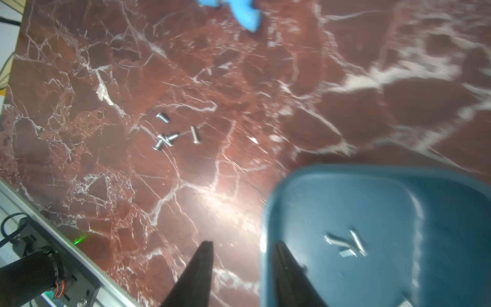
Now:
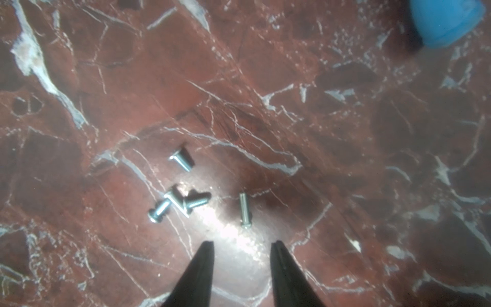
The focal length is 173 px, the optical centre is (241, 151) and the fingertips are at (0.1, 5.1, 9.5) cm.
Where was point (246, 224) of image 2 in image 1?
[197, 142]
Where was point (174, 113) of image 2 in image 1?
[158, 98]
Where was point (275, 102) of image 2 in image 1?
[198, 79]
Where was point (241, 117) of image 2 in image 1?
[185, 90]
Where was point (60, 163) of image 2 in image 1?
[116, 136]
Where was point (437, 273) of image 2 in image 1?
[302, 145]
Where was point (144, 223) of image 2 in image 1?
[153, 157]
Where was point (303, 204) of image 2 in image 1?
[222, 125]
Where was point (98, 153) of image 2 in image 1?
[130, 127]
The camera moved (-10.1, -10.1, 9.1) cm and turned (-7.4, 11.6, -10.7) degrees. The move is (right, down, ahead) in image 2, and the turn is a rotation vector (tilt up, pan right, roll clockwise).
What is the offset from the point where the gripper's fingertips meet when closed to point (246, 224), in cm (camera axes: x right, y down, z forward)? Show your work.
Same point in image 1: (197, 142)
Lens distortion: small
Corrected for the turn = (197, 142) rotated by (7.4, -11.6, 10.7) degrees = (161, 105)
Disparity in y = 105 - 224 = -119 px
Pixels from centre = 105 - 151 = -46 px
Depth = (focal length · move down - pixels from centre · move ahead) / disparity = (173 · (-10.1) - (-46) · 9.1) / (-119) = (-1747.3 - (-418.6)) / (-119) = -1328.7 / (-119) = 11.2 cm
Right of the camera ≈ 0.3 cm
Down from the camera ≈ 4.4 cm
From the fingertips = (right, down, depth) - fingertips = (0.3, 4.4, 11.2) - (0.1, 5.1, 9.5) = (0.2, -0.7, 1.7) cm
If I closed now, would that point be between the fingertips? no
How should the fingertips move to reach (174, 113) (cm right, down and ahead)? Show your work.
Same point in image 1: (158, 98)
Lens distortion: small
Corrected for the turn = (158, 98) rotated by (7.4, -11.6, 10.7) degrees = (119, 42)
Disparity in y = 42 - 113 = -71 px
Pixels from centre = 42 - 151 = -109 px
Depth = (focal length · move down - pixels from centre · move ahead) / disparity = (173 · (-10.1) - (-109) · 9.1) / (-71) = (-1747.3 - (-991.9)) / (-71) = -755.4 / (-71) = 10.6 cm
Right of the camera ≈ -4.1 cm
Down from the camera ≈ -2.2 cm
From the fingertips = (right, down, depth) - fingertips = (-4.1, -2.2, 10.6) - (0.1, 5.1, 9.5) = (-4.2, -7.3, 1.1) cm
If I closed now, would that point be between the fingertips? no
